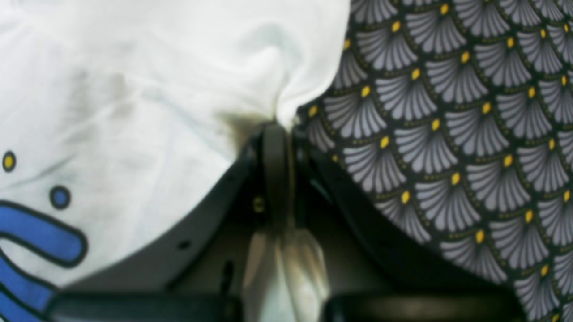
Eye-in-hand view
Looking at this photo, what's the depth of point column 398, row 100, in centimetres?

It's about 12.0 centimeters away.

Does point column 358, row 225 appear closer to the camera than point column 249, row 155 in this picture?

Yes.

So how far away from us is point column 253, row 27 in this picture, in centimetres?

Point column 253, row 27 sits about 11.4 centimeters away.

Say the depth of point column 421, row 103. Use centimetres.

I'd say 12.0 centimeters.

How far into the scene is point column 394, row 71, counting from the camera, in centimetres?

Somewhere near 12.1 centimeters.

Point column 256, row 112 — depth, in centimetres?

Roughly 11.5 centimeters from the viewpoint.

